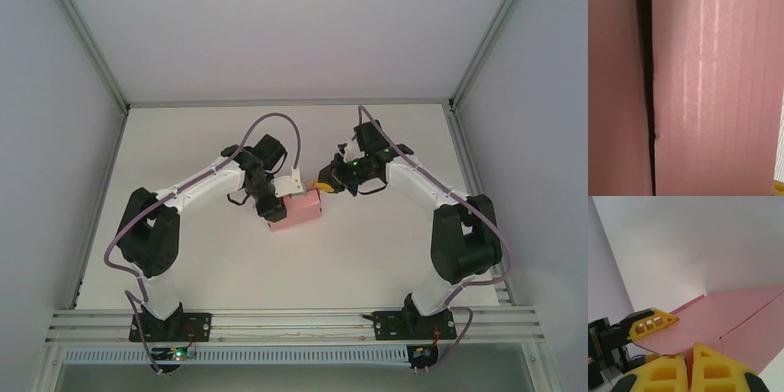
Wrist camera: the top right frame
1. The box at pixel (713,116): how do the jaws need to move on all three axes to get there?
left: 0.001 meters, up: 0.044 meters, back: 0.014 meters
